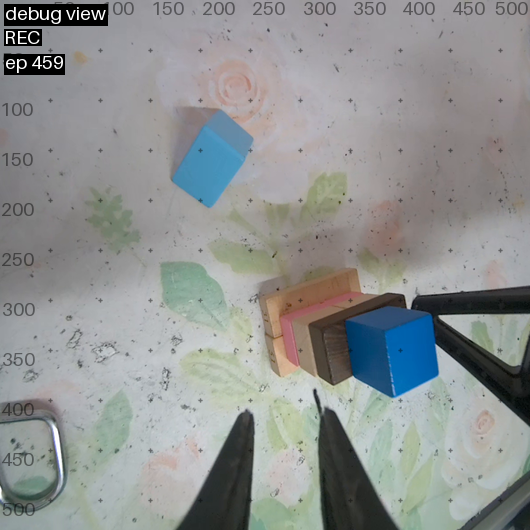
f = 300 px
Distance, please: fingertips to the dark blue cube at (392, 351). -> approximately 63 mm
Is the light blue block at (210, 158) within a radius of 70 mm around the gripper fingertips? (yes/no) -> no
